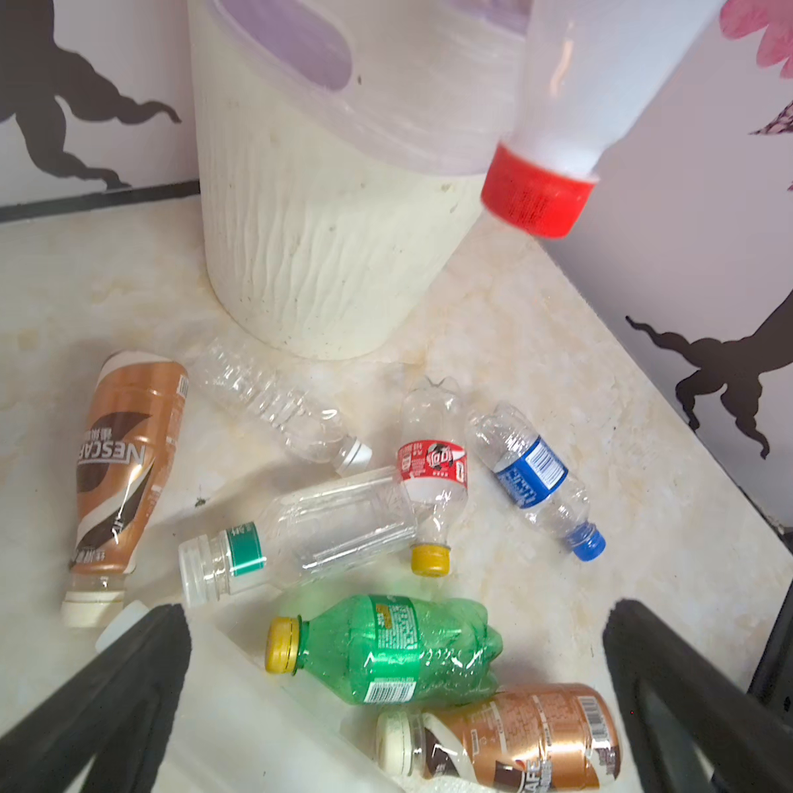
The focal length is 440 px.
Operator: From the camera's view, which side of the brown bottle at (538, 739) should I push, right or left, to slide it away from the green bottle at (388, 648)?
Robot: left
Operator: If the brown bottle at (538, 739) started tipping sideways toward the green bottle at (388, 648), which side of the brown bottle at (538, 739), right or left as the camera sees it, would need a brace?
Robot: left
